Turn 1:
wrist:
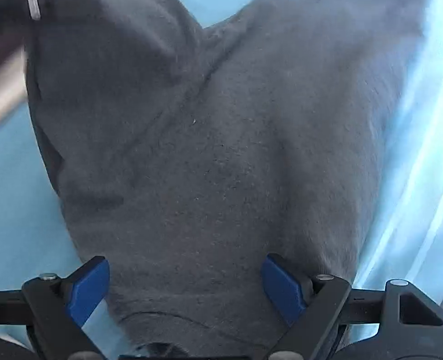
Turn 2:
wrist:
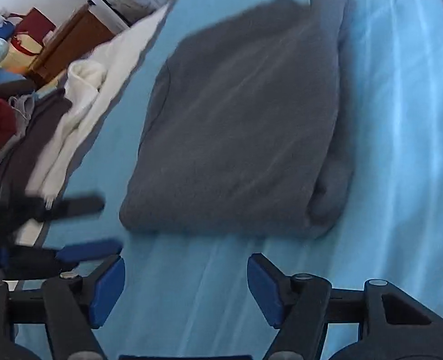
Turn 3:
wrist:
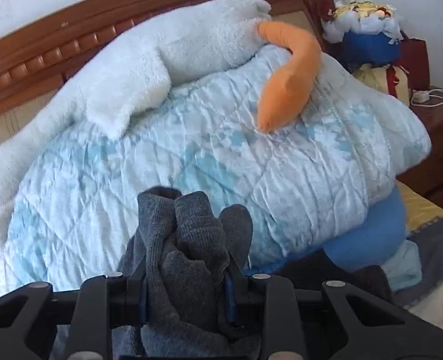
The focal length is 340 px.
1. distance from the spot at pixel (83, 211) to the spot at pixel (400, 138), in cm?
Approximately 46.0 centimeters
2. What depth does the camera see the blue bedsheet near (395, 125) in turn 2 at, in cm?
Approximately 18.2 centimeters
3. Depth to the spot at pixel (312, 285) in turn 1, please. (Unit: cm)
Approximately 9.8 centimeters
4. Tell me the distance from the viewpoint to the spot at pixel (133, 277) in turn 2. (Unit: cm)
Approximately 26.7 centimeters
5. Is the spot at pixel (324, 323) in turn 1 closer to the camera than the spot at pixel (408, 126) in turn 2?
Yep
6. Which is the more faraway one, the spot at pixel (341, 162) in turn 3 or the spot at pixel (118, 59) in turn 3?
The spot at pixel (118, 59) in turn 3
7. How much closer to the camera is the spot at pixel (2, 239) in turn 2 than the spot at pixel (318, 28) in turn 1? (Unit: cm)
9.6 centimeters
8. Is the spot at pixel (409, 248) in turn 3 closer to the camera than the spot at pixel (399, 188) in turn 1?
Nope
